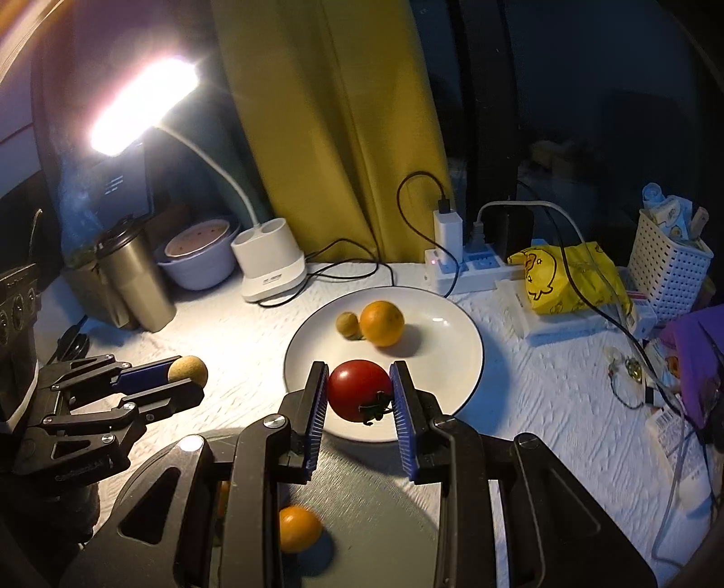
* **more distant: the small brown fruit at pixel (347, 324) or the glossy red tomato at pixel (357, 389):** the small brown fruit
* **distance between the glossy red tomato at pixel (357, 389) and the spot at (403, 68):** 28.2 cm
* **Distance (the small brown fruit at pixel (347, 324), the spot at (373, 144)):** 21.0 cm
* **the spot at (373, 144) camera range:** 29.2 cm
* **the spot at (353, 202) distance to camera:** 34.8 cm
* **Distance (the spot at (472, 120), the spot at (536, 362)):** 30.5 cm
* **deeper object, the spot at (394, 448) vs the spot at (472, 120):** the spot at (472, 120)
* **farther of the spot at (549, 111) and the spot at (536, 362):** the spot at (549, 111)
